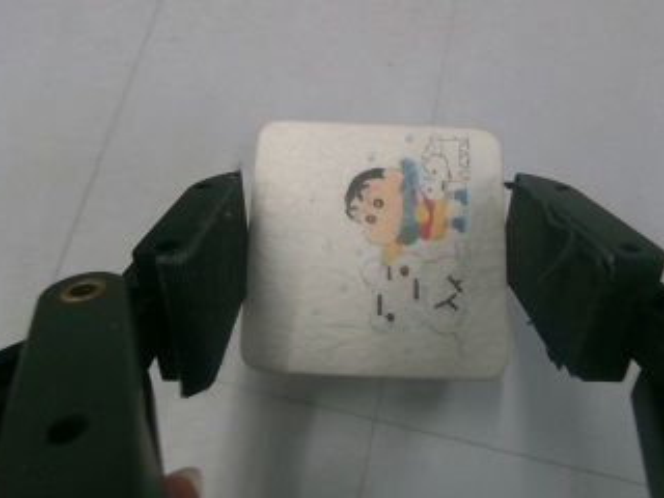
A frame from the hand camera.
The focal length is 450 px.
From the camera's point of view, is the white eraser @ [378, 250] or the spot at [588, 233] farther away?
the white eraser @ [378, 250]

